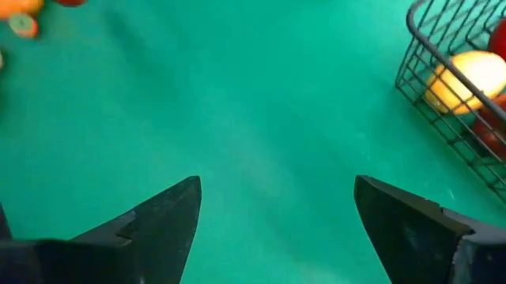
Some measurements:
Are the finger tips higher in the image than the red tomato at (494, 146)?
No.
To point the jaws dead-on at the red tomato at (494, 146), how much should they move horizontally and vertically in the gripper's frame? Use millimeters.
223 millimeters right, 36 millimeters down.
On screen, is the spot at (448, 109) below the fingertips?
No.
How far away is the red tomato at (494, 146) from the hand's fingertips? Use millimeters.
264 millimeters.
